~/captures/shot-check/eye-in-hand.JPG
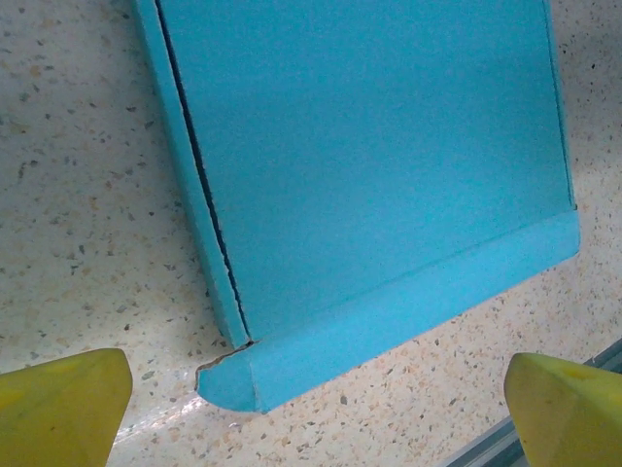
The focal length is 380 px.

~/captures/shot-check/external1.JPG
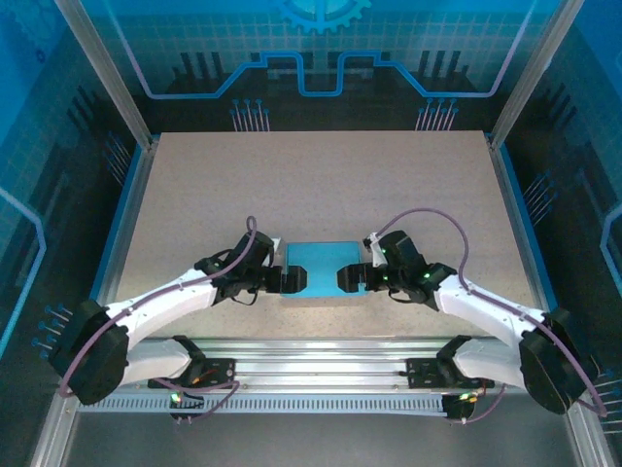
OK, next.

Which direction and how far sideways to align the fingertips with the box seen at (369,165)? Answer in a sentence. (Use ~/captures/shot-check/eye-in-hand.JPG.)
Laterally, the box seen at (369,165) lies away from the gripper tips by 21 millimeters right.
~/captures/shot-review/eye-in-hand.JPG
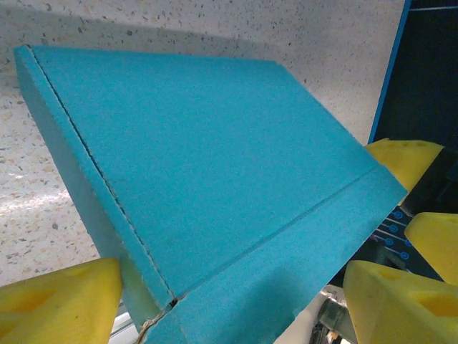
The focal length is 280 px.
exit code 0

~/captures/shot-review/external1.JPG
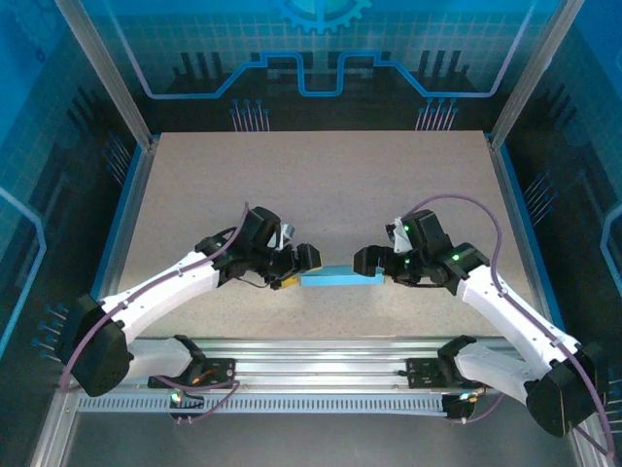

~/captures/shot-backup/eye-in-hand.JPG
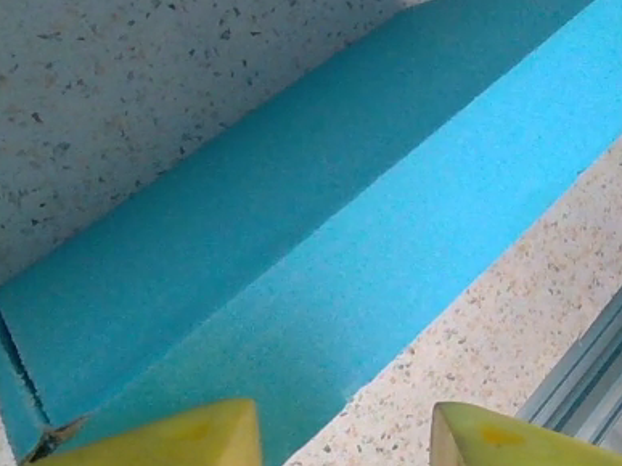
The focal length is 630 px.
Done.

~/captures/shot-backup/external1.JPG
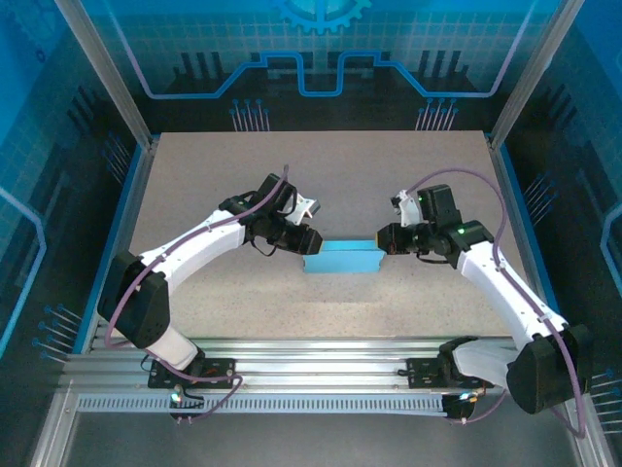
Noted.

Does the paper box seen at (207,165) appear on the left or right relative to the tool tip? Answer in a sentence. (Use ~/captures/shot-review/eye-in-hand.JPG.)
For alignment with the paper box seen at (207,165), the direction of travel is left.
